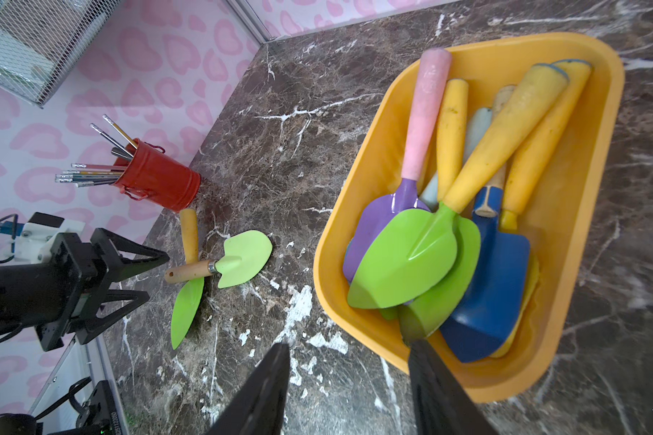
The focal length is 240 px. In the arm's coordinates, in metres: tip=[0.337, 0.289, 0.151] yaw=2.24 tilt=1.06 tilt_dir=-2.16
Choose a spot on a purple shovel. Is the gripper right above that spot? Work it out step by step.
Purple shovel: at (387, 206)
Spot straight below the gripper: (401, 360)
Offset right in the picture ~ -0.009 m
Offset up in the picture ~ 0.122 m
Picture right, in the arm's axes = (cos(yaw), sin(yaw)) = (cos(2.24), sin(2.24)) = (-0.620, 0.784)
Picture up, in the arm's axes = (-sin(yaw), cos(yaw)) = (-0.784, -0.620)
Move = offset right * picture right + offset up * picture up = -0.009 * (-0.620, 0.784) + 0.122 * (-0.784, -0.620) = (-0.090, -0.083) m
Target = tip + move = (0.337, 0.289) + (-0.090, -0.083) = (0.247, 0.206) m
Distance to move = sqrt((-0.090)**2 + (-0.083)**2) = 0.122 m
Lined up (within 0.02 m)? 0.122 >= 0.02, so no
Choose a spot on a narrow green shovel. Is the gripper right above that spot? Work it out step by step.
Narrow green shovel: at (411, 254)
Spot straight below the gripper: (401, 360)
Offset right in the picture ~ 0.007 m
Offset up in the picture ~ 0.073 m
Picture right, in the arm's axes = (cos(yaw), sin(yaw)) = (cos(2.24), sin(2.24)) = (-0.620, 0.784)
Picture up, in the arm's axes = (-sin(yaw), cos(yaw)) = (-0.784, -0.620)
Move = offset right * picture right + offset up * picture up = 0.007 * (-0.620, 0.784) + 0.073 * (-0.784, -0.620) = (-0.062, -0.040) m
Target = tip + move = (0.337, 0.289) + (-0.062, -0.040) = (0.275, 0.249) m
Distance to move = sqrt((-0.062)**2 + (-0.040)**2) = 0.074 m
Lined up (within 0.02 m)? 0.074 >= 0.02, so no
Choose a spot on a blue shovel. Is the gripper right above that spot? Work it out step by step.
Blue shovel: at (476, 330)
Spot straight below the gripper: (401, 360)
Offset right in the picture ~ 0.043 m
Offset up in the picture ~ 0.019 m
Picture right, in the arm's axes = (cos(yaw), sin(yaw)) = (cos(2.24), sin(2.24)) = (-0.620, 0.784)
Picture up, in the arm's axes = (-sin(yaw), cos(yaw)) = (-0.784, -0.620)
Move = offset right * picture right + offset up * picture up = 0.043 * (-0.620, 0.784) + 0.019 * (-0.784, -0.620) = (-0.042, 0.022) m
Target = tip + move = (0.337, 0.289) + (-0.042, 0.022) = (0.295, 0.311) m
Distance to move = sqrt((-0.042)**2 + 0.022**2) = 0.047 m
Lined up (within 0.02 m)? 0.047 >= 0.02, so no
